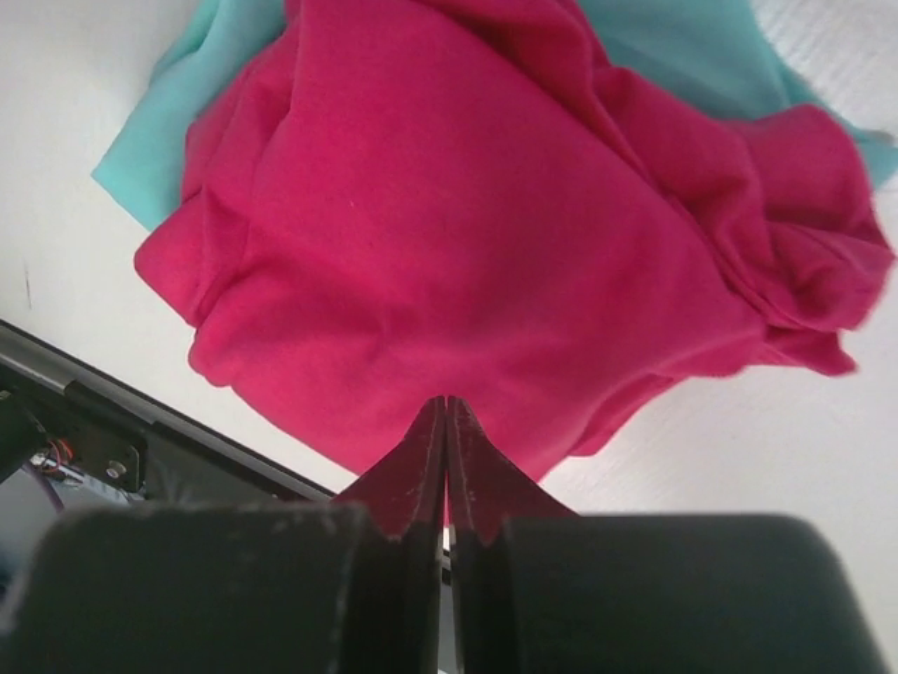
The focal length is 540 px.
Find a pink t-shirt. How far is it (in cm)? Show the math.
Position in the image: (465, 238)
Opposite edges: (148, 240), (884, 240)
Size in the image = 884 − 148 = 736 px
Physical size ≈ 24.0 cm
Distance from the camera = focal length × physical size ÷ size in the image = 540 × 24.0 ÷ 736 = 17.6 cm
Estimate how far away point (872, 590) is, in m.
0.284
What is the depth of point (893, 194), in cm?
17.8
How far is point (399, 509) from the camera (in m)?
0.075
